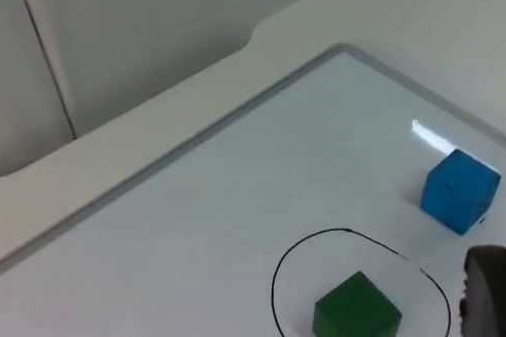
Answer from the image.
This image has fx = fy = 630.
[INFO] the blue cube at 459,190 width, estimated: 0.06 m
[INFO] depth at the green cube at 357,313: 0.49 m
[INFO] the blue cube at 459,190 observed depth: 0.57 m
